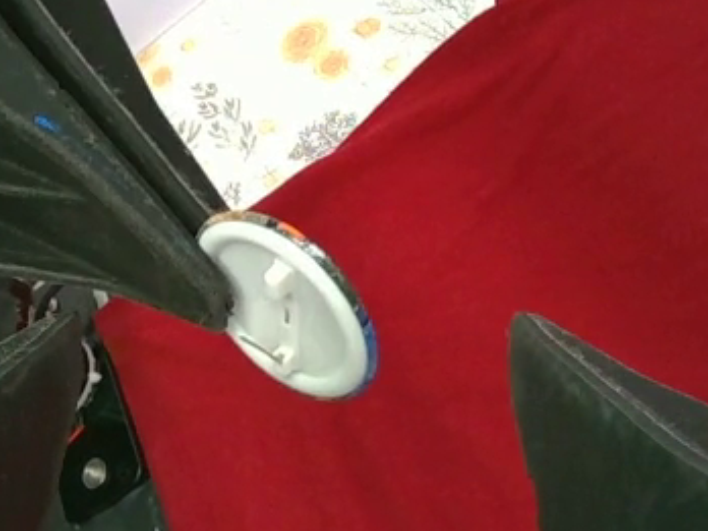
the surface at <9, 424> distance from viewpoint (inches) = 4.3
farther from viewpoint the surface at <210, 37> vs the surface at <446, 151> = surface at <210, 37>
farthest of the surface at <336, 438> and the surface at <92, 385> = surface at <92, 385>
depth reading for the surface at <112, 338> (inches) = 23.1
